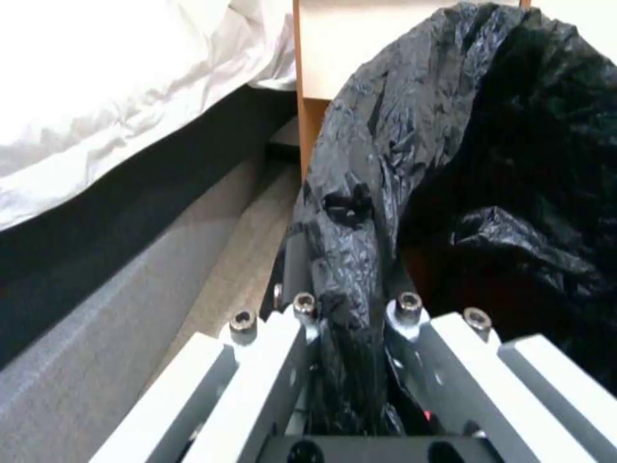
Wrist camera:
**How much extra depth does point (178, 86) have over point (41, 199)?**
4.7 inches.

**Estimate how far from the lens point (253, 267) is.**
30.3 inches.

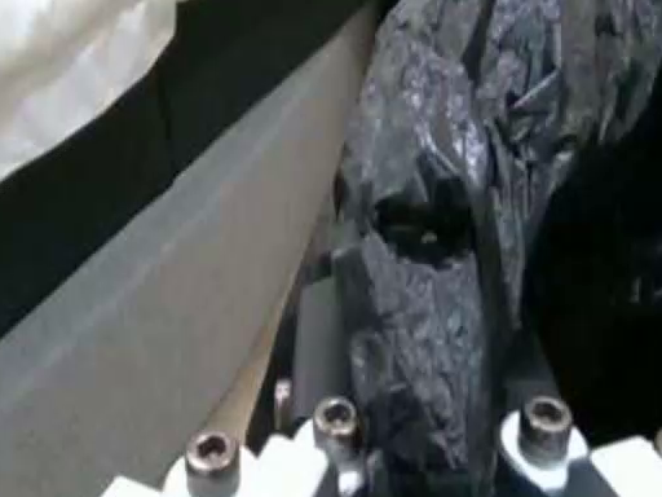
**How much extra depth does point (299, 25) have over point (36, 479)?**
11.6 inches.

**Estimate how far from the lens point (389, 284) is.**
4.1 inches.

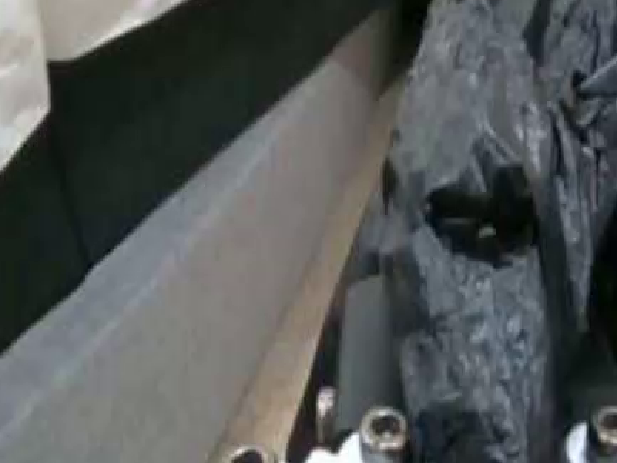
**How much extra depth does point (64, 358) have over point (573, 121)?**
13.8 inches.

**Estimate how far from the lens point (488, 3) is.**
4.7 inches.

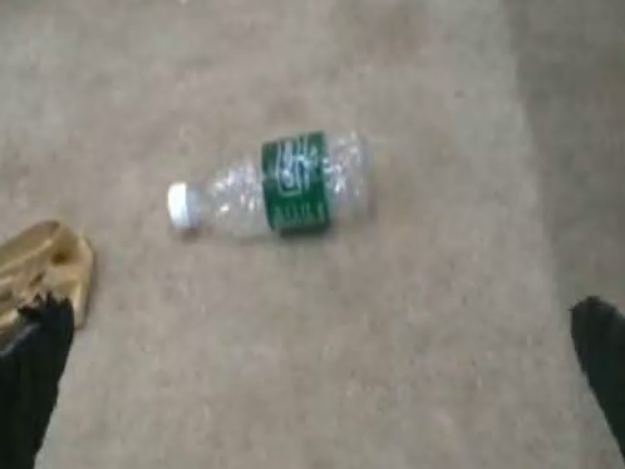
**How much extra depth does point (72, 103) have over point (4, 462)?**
26.3 inches.

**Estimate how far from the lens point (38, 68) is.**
32.4 inches.

